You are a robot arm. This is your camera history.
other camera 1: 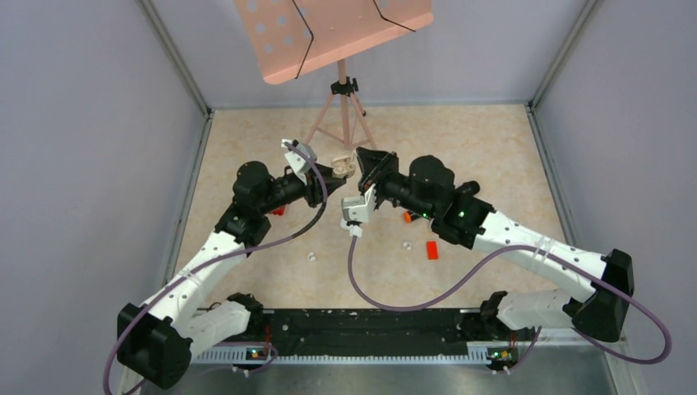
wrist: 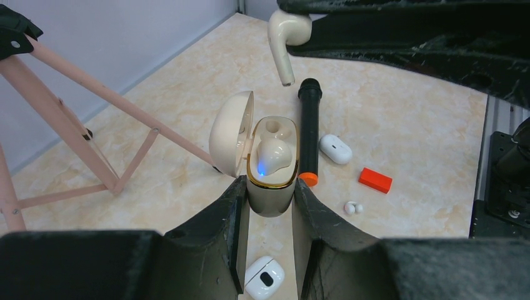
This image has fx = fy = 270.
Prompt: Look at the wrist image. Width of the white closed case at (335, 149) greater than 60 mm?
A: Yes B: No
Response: B: No

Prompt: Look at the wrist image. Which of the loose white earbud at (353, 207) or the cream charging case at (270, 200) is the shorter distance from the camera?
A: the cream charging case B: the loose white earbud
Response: A: the cream charging case

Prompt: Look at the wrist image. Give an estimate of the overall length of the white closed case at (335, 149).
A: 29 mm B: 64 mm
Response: B: 64 mm

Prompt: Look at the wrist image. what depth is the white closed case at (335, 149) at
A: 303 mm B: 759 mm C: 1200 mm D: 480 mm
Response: D: 480 mm

